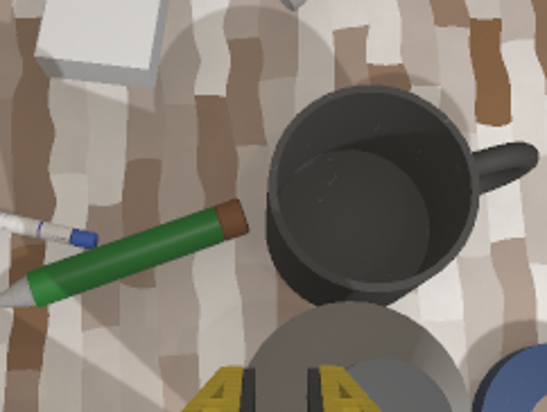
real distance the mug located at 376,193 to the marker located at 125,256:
0.12 meters
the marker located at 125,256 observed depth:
0.39 meters
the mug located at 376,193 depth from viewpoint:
0.41 meters
